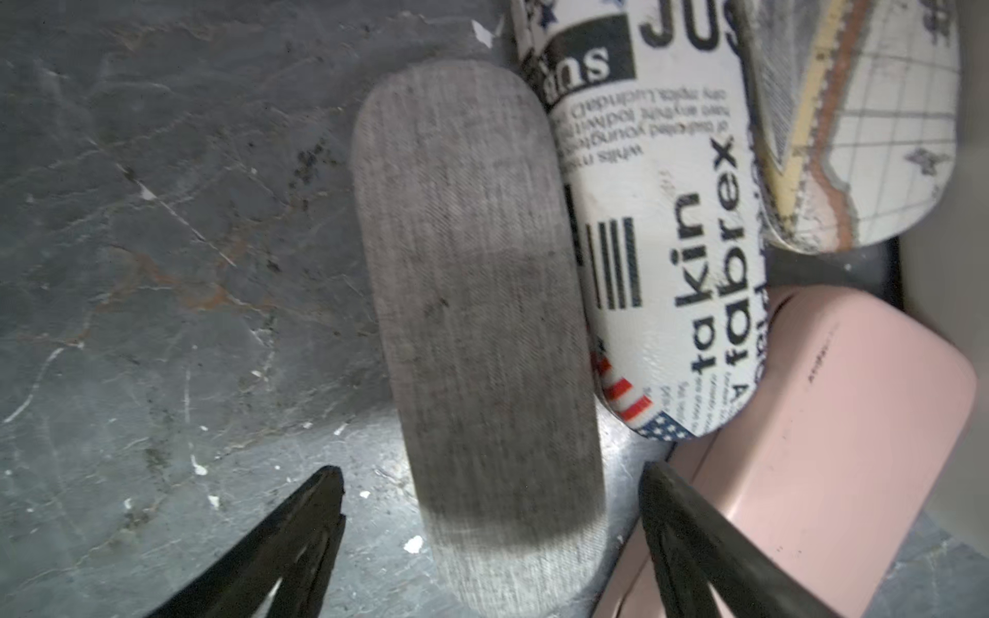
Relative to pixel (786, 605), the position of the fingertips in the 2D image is higher.
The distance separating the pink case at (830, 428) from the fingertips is 11.0cm.
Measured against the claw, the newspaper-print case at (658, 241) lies right.
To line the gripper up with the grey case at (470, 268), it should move 0.6cm to the left and 5.2cm up.
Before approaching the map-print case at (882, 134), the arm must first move 11.5cm to the right and 8.2cm up.
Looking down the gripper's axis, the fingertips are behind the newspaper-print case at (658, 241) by 2.8cm.
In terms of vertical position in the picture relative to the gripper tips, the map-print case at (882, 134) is further up.
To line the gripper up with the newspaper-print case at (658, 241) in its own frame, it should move 4.5cm to the right and 5.8cm up.
